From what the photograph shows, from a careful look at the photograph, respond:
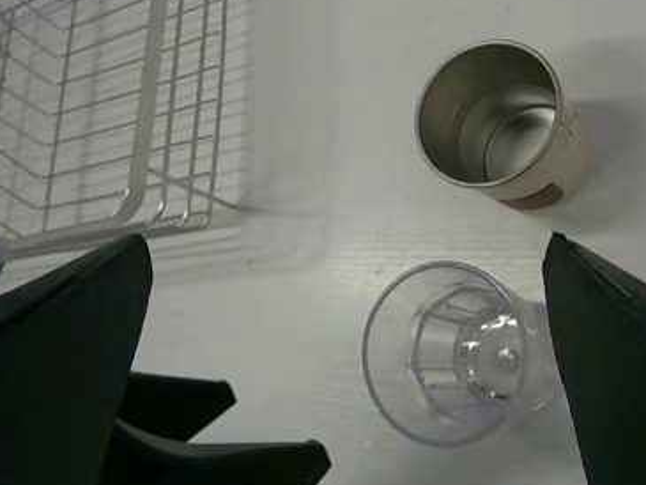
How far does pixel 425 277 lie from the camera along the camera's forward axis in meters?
0.434

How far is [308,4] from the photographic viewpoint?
53.2 cm

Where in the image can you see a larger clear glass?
(455, 353)

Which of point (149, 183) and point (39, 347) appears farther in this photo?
point (149, 183)

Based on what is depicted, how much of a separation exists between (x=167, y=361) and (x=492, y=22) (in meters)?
0.345

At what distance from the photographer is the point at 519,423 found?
387mm

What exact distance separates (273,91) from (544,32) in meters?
0.215

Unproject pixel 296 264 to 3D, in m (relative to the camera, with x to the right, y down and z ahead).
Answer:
(-0.018, 0.015, 0.494)

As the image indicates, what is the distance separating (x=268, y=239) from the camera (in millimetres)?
512

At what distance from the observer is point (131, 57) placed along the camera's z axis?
25.54 inches

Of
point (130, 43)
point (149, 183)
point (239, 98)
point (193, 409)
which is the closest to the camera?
point (193, 409)

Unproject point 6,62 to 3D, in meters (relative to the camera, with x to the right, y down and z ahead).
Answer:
(-0.351, -0.200, 0.774)

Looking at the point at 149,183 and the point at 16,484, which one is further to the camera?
the point at 149,183

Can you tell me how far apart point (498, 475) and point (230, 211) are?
10.65 inches

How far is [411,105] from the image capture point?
0.461 metres

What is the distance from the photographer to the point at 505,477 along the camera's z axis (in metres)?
0.386

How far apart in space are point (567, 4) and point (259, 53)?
24.9 cm

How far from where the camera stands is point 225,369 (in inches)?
20.24
